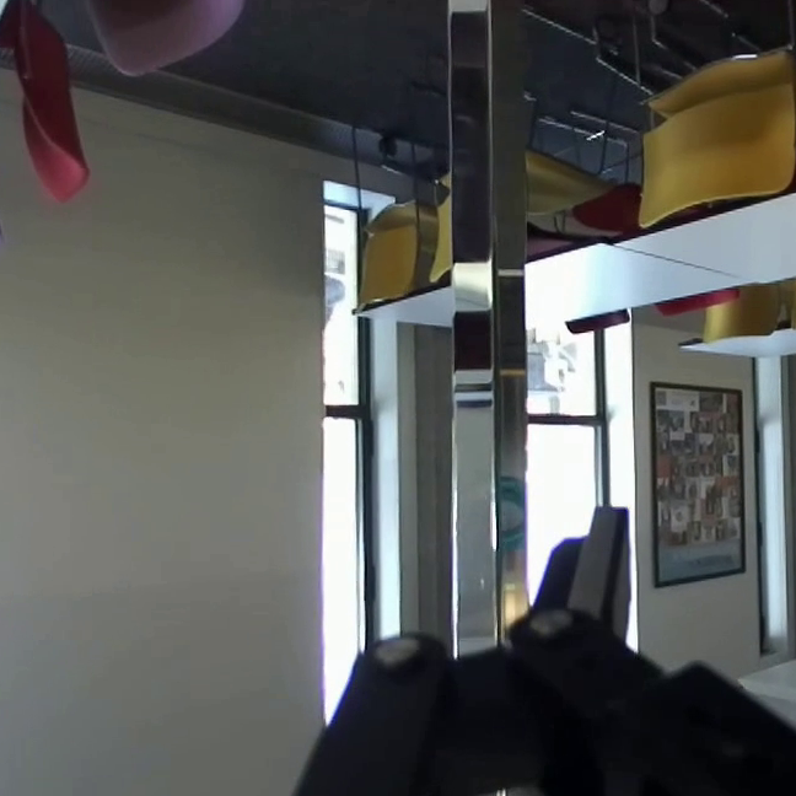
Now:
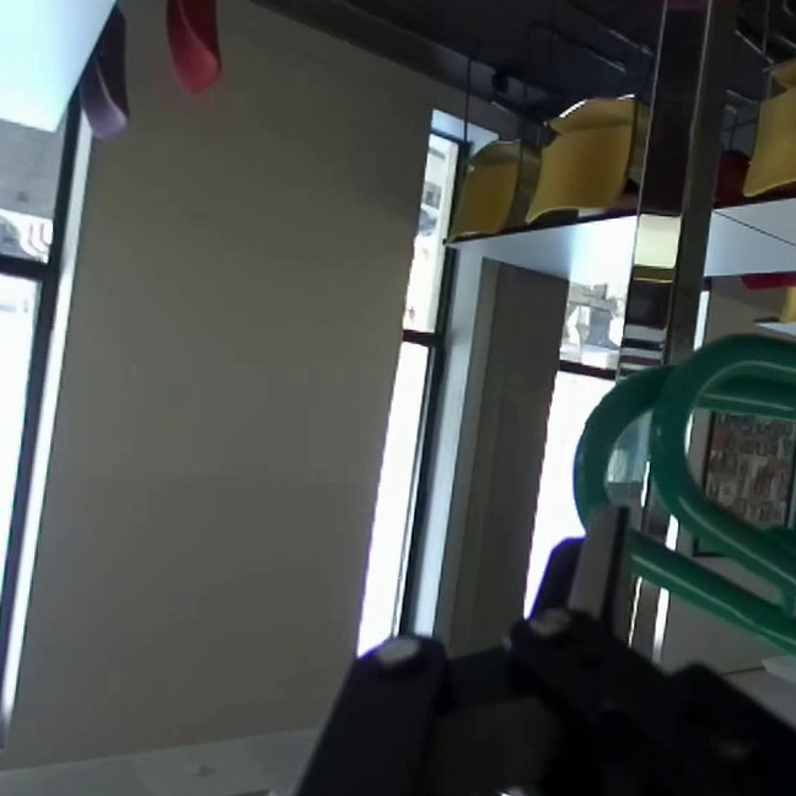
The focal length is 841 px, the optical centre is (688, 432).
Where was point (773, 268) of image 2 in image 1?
[685, 292]
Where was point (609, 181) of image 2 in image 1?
hidden
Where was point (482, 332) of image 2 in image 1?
[407, 396]
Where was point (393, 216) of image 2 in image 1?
[295, 295]
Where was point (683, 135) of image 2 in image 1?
[483, 204]
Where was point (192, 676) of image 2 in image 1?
out of view
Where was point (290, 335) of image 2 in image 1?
[207, 429]
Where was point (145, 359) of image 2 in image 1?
[55, 476]
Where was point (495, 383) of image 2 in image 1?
[428, 446]
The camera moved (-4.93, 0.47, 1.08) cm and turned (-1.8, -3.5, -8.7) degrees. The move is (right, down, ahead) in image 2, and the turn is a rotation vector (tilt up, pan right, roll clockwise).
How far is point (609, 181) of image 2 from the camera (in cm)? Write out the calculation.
In image 1: hidden, so can't triangulate
Depth by eye ≈ 248.9 cm
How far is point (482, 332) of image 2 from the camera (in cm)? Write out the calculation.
In image 1: (407, 396)
Lens distortion: small
Without the rotation = (407, 396) rotated by (1.8, 3.5, 8.7) degrees = (473, 333)
Disparity in x = 473 - 482 = -9 px, too small to triangulate
Depth by eye ≈ 385.8 cm
